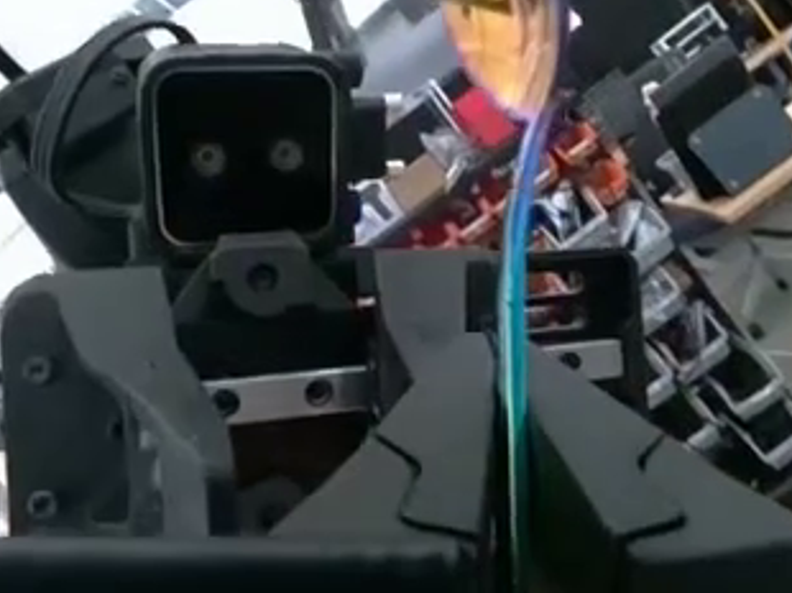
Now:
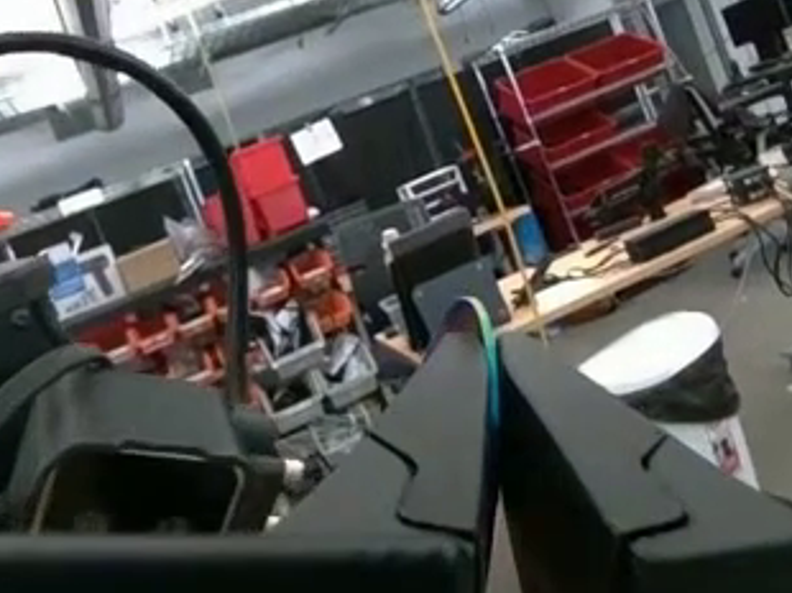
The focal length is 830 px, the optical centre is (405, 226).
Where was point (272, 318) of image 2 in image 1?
[548, 202]
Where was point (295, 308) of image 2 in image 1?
[568, 187]
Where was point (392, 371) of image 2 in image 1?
[688, 229]
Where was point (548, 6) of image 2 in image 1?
out of view
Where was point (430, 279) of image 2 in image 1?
[705, 122]
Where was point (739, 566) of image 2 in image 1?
on the gripper
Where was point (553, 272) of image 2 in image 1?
out of view
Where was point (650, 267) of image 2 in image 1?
out of view
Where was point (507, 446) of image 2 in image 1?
on the gripper
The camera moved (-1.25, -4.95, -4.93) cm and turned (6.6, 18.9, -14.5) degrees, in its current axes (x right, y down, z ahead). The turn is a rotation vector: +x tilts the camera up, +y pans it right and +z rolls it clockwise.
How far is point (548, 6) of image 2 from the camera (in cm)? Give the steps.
In image 1: out of view, so can't triangulate
Depth by eye ≈ 519.7 cm
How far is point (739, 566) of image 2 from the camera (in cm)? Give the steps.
In image 1: it moves with the camera, so can't triangulate
Depth by eye ≈ 4.4 cm
